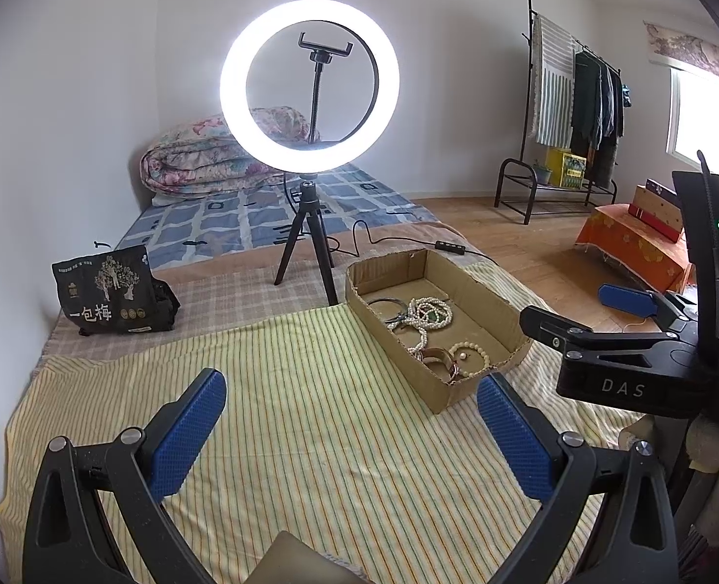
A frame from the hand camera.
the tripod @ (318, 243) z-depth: 0.47 m
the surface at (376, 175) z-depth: 1.81 m
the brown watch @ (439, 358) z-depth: 0.38 m
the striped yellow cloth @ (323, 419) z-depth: 0.32 m
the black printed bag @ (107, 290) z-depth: 0.36 m
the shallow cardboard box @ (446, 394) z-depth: 0.29 m
